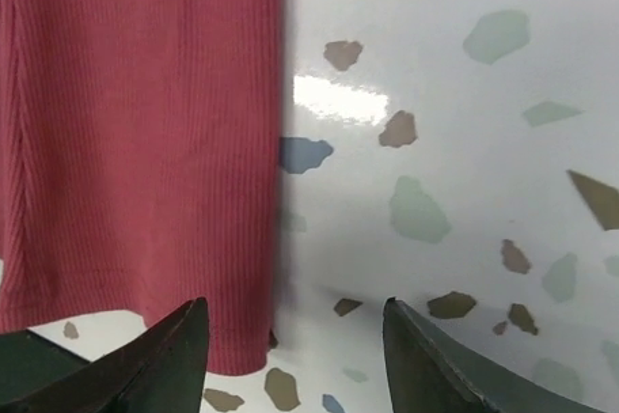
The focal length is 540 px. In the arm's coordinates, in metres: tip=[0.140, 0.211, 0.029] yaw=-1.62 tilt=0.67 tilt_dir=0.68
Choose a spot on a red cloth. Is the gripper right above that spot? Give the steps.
Red cloth: at (82, 63)
Going straight down, the gripper lands at: (327, 282)
Offset right in the image: about -0.079 m
Offset up in the image: about 0.063 m
Image right, in the arm's axes = (cos(yaw), sin(yaw)) = (cos(-1.62), sin(-1.62)) = (-0.049, -0.999)
Image up, in the arm's axes = (-sin(yaw), cos(yaw)) = (0.999, -0.049)
Move = offset right * image right + offset up * image up = -0.079 * (-0.049, -0.999) + 0.063 * (0.999, -0.049) = (0.067, 0.076) m
Target = tip + move = (0.140, 0.211) + (0.067, 0.076) = (0.207, 0.287) m
Distance to move = sqrt(0.067^2 + 0.076^2) = 0.101 m
Lined up (within 0.02 m)? 0.101 >= 0.02, so no
